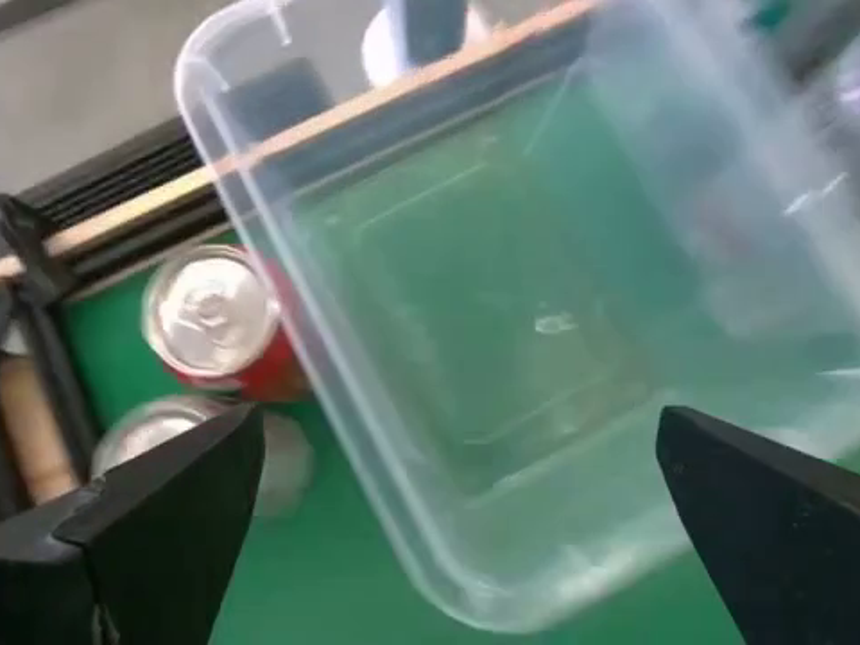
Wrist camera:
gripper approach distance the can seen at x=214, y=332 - 5.3 in
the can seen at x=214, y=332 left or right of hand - left
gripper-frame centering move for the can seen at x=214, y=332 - left: 3.7 in; down: 1.2 in
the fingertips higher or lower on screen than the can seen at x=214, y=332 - lower
